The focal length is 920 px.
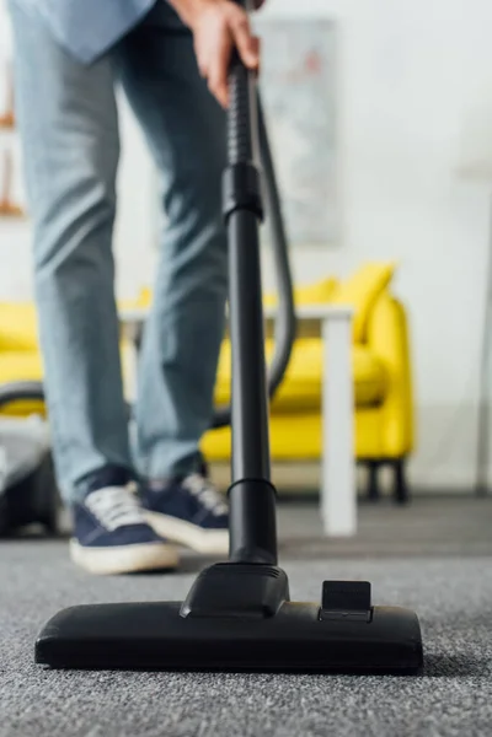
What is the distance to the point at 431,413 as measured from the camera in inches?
151

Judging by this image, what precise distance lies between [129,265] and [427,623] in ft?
11.1

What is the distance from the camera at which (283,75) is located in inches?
155

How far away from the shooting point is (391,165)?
393 centimetres

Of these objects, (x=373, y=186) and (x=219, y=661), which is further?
(x=373, y=186)

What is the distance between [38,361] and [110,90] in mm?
1815

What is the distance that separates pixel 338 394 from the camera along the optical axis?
185 cm

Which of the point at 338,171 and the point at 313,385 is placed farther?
the point at 338,171

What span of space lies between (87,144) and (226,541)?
516mm

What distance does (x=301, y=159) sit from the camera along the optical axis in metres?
3.92

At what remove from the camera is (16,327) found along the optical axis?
3160mm

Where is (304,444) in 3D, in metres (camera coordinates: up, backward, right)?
(-0.23, -2.82, 0.18)

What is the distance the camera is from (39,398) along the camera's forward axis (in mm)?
1698

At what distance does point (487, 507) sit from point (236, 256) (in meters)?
2.10

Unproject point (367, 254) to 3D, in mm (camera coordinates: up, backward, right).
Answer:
(484, -3924, 515)

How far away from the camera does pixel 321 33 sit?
3.96 meters

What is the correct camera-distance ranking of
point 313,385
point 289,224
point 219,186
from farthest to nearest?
point 289,224 > point 313,385 > point 219,186

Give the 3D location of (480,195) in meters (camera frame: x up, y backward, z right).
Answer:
(0.72, -3.87, 0.98)

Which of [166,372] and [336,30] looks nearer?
[166,372]

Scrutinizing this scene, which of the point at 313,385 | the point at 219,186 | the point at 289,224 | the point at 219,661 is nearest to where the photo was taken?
the point at 219,661

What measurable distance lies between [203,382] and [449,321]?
2739 mm

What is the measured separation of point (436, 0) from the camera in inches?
156

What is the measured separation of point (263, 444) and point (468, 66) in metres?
3.63
